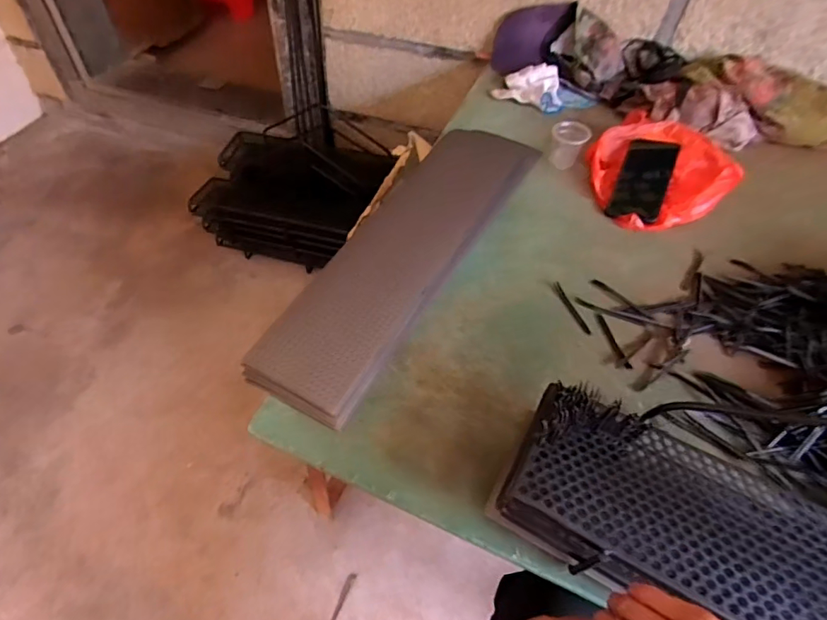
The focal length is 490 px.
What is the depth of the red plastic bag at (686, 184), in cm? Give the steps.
Opposite edges: (588, 171), (744, 171)
Actual size ≈ 25.4 cm
Size in pixels = 744 - 588 = 156 px
Depth = focal length · actual size / size in pixels = 490 · 25.4 / 156 = 79.8 cm
